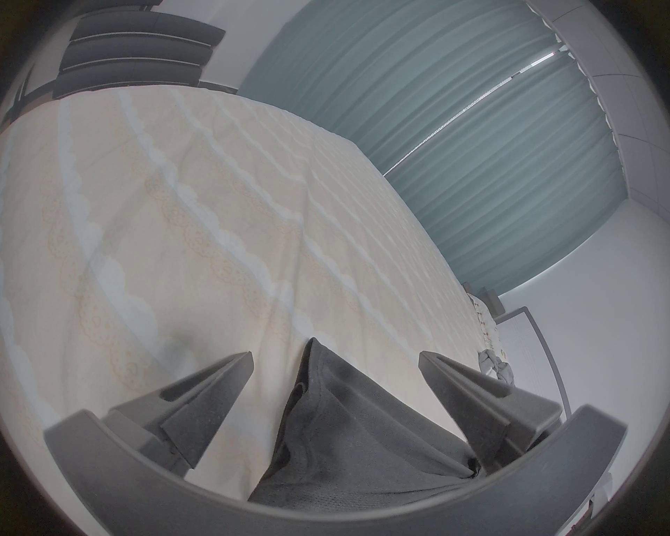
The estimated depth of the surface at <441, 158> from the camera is 112.3 cm.
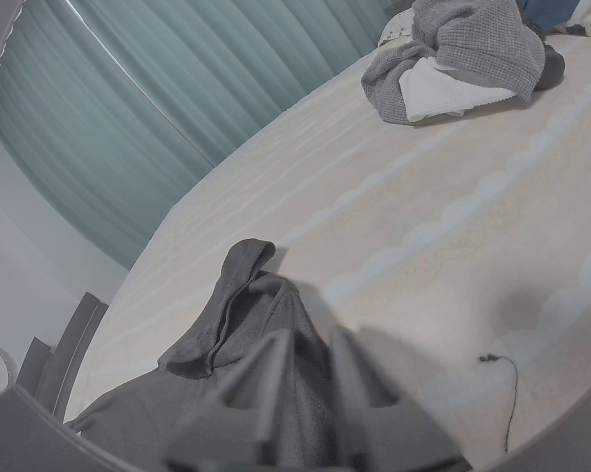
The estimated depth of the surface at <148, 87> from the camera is 100.6 cm.
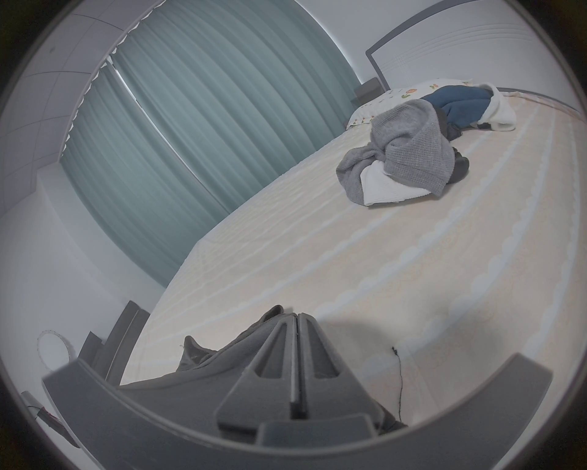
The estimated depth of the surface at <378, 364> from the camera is 10.0 cm.
